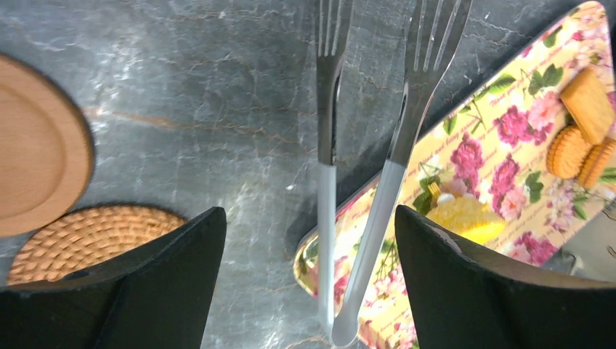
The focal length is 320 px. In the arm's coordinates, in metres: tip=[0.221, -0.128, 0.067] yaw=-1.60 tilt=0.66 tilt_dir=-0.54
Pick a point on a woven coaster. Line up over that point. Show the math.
Woven coaster: pixel (95, 233)
Spot straight below the gripper: (276, 177)
Error right in the image ~ -0.103 m
Error up in the image ~ -0.018 m
Image right, in the arm's axes = (cos(yaw), sin(yaw)) = (cos(-1.60), sin(-1.60)) = (-0.029, -1.000)
Image up, in the arm's axes = (-sin(yaw), cos(yaw)) = (1.000, -0.029)
Move = error right * image right + error up * image up = -0.103 * (-0.029, -1.000) + (-0.018) * (1.000, -0.029) = (-0.015, 0.104) m
Target = tip + move = (0.221, -0.128) + (-0.015, 0.104) = (0.206, -0.024) m
Length of the move = sqrt((-0.015)**2 + 0.104**2) = 0.105 m
Lined up before moving (within 0.02 m)? 0.105 >= 0.02, so no
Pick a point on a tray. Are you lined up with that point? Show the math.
Tray: pixel (480, 153)
Spot straight below the gripper: (276, 177)
Error right in the image ~ 0.164 m
Error up in the image ~ 0.004 m
Image right, in the arm's axes = (cos(yaw), sin(yaw)) = (cos(-1.60), sin(-1.60)) = (-0.029, -1.000)
Image up, in the arm's axes = (-sin(yaw), cos(yaw)) = (1.000, -0.029)
Move = error right * image right + error up * image up = 0.164 * (-0.029, -1.000) + 0.004 * (1.000, -0.029) = (-0.001, -0.164) m
Target = tip + move = (0.221, -0.128) + (-0.001, -0.164) = (0.220, -0.292) m
Length of the move = sqrt((-0.001)**2 + (-0.164)**2) = 0.164 m
Lined up (within 0.02 m)? 0.164 >= 0.02, so no
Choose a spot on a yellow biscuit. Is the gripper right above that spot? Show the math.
Yellow biscuit: pixel (601, 152)
Spot straight below the gripper: (276, 177)
Error right in the image ~ 0.280 m
Error up in the image ~ -0.001 m
Image right, in the arm's axes = (cos(yaw), sin(yaw)) = (cos(-1.60), sin(-1.60)) = (-0.029, -1.000)
Image up, in the arm's axes = (-sin(yaw), cos(yaw)) = (1.000, -0.029)
Move = error right * image right + error up * image up = 0.280 * (-0.029, -1.000) + (-0.001) * (1.000, -0.029) = (-0.009, -0.280) m
Target = tip + move = (0.221, -0.128) + (-0.009, -0.280) = (0.212, -0.408) m
Length of the move = sqrt((-0.009)**2 + (-0.280)**2) = 0.280 m
Lined up (within 0.02 m)? 0.280 >= 0.02, so no
